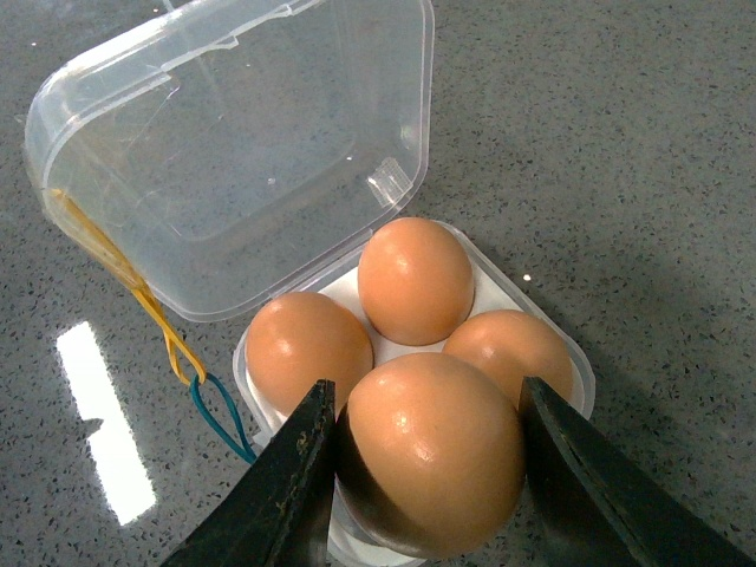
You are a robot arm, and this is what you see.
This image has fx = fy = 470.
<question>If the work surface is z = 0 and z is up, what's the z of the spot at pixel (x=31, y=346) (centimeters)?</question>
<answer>0.0 cm</answer>
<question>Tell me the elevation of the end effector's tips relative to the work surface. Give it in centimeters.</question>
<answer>8.9 cm</answer>
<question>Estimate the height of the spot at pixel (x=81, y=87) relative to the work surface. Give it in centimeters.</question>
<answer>13.9 cm</answer>
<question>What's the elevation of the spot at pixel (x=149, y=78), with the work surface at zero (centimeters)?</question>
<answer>13.7 cm</answer>
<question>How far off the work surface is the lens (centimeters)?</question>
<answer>18.7 cm</answer>
